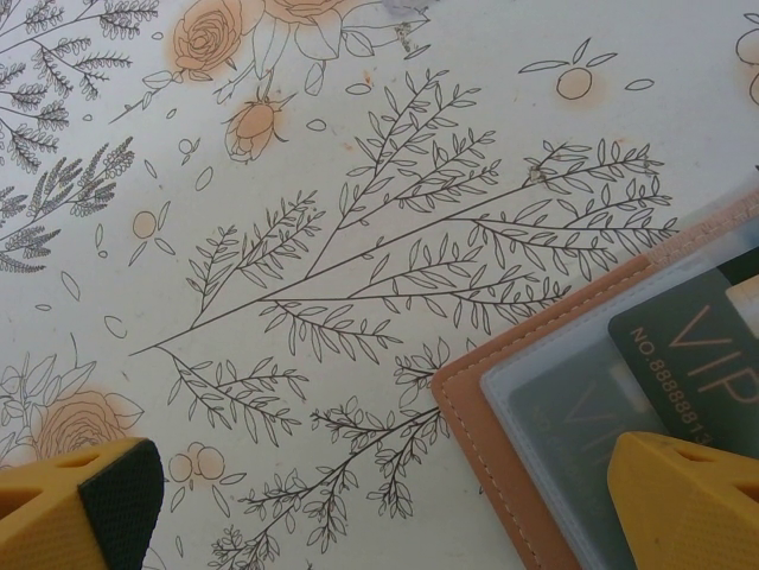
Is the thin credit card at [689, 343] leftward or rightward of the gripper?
right
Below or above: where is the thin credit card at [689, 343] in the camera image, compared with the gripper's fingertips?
above
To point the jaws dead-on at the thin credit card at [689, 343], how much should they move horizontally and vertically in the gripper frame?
right 0.062 metres / up 0.020 metres
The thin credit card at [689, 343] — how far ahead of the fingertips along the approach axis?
about 0.011 metres
